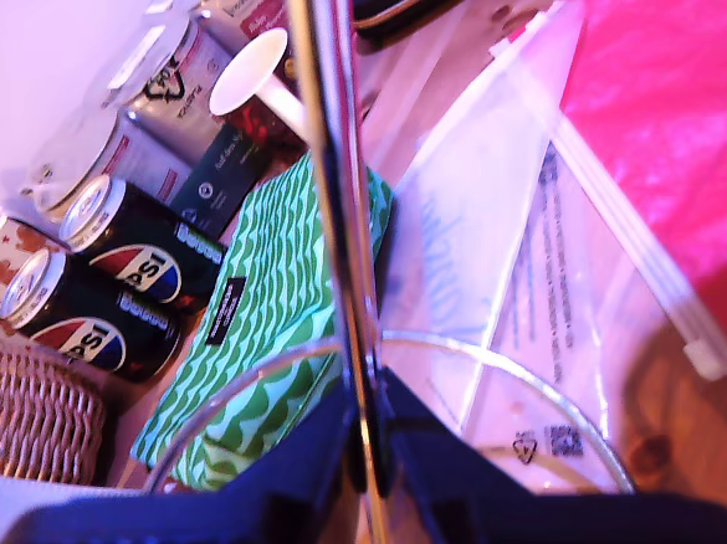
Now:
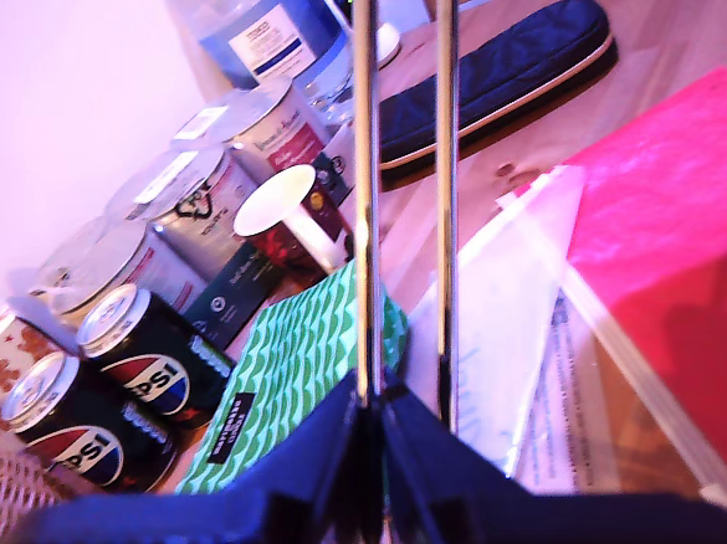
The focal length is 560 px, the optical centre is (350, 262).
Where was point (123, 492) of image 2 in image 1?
[133, 377]
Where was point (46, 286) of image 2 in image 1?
[32, 184]
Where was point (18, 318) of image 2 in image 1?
[10, 219]
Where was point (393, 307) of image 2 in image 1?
[374, 179]
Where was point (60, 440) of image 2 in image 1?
[59, 332]
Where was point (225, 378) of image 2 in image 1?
[217, 264]
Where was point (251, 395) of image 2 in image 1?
[242, 279]
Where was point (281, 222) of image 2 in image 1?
[255, 96]
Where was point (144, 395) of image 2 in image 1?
[137, 285]
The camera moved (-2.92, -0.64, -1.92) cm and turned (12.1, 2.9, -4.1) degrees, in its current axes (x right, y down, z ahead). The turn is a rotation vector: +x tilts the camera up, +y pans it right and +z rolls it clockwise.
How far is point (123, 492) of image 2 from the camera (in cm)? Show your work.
Same point in image 1: (133, 377)
Lens distortion: small
With the camera's turn undone = (133, 377) rotated by (-12.1, -2.9, 4.1) degrees = (71, 493)
Disparity in x = 71 - 123 = -52 px
Pixels from centre = 71 - 350 = -279 px
Depth = (focal length × move right - pixels from centre × move ahead) / disparity = (560 × (-2.92) - (-279) × (-1.92)) / (-52) = (-1635.2 - 535.68) / (-52) = -2170.88 / (-52) = 41.7 cm
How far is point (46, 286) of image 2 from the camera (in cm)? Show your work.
Same point in image 1: (32, 184)
Lens distortion: small
With the camera's turn undone = (32, 184) rotated by (-12.1, -2.9, 4.1) degrees = (0, 278)
Disparity in x = 0 - 46 = -46 px
Pixels from centre = 0 - 350 = -350 px
Depth = (focal length × move right - pixels from centre × move ahead) / disparity = (560 × (-2.92) - (-350) × (-1.92)) / (-46) = (-1635.2 - 672) / (-46) = -2307.2 / (-46) = 50.2 cm
